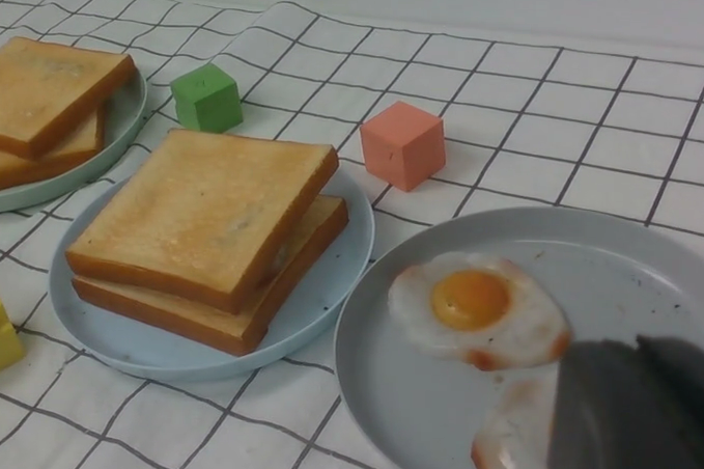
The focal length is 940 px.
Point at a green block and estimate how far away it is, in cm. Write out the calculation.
Pixel: (206, 95)
Edges: (176, 107), (237, 92)
Apparent size = √((237 - 176)² + (107 - 92)²) = 63 px
Real size ≈ 4.3 cm
Distance = focal length × real size / apparent size = 940 × 4.3 / 63 = 64.2 cm
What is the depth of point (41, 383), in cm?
50.2
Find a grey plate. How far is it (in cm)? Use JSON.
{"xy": [630, 284], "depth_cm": 47.0}
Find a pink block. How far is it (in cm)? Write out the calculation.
Pixel: (404, 132)
Edges: (367, 170), (441, 121)
Apparent size = √((441 - 367)² + (170 - 121)²) = 89 px
Real size ≈ 5.6 cm
Distance = focal length × real size / apparent size = 940 × 5.6 / 89 = 59.1 cm
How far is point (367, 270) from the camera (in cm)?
48.7
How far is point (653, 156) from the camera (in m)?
0.546
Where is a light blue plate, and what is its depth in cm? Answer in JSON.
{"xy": [133, 347], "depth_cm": 50.7}
